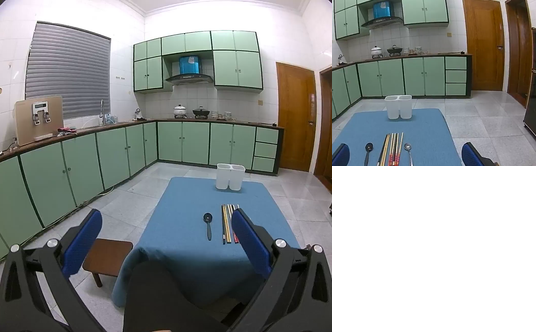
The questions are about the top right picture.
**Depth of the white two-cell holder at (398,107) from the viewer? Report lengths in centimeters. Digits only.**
76.6

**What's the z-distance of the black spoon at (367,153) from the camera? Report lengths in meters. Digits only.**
0.467

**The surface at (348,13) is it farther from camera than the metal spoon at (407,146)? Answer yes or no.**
Yes.

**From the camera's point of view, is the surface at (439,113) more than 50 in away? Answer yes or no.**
No.

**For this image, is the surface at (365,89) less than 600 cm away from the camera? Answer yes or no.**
Yes.

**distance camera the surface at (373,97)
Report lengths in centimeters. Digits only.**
263.6

